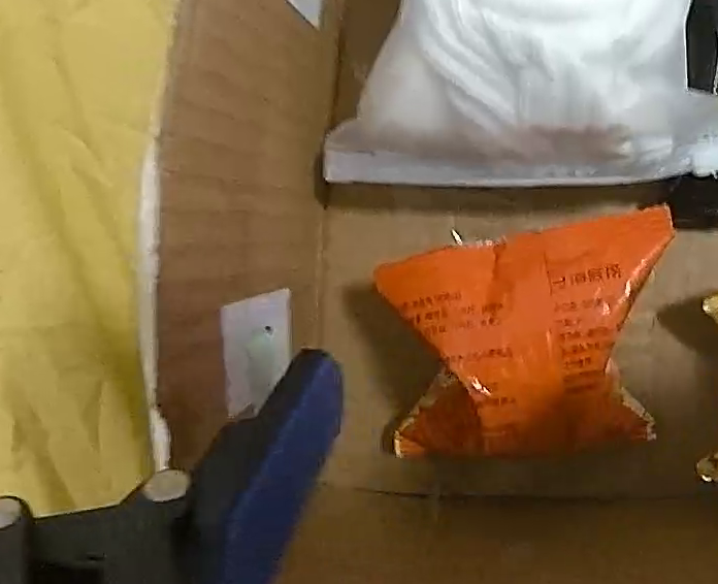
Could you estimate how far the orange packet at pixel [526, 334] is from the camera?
17.4 centimeters
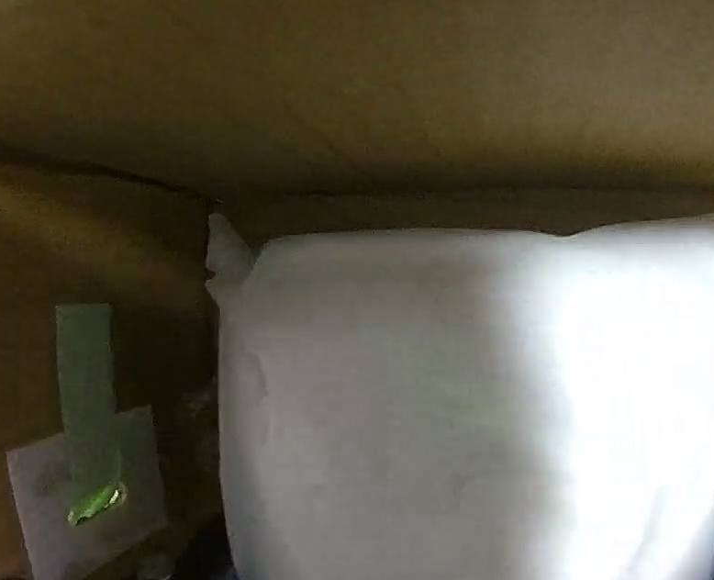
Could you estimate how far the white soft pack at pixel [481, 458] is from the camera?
8.2 centimeters
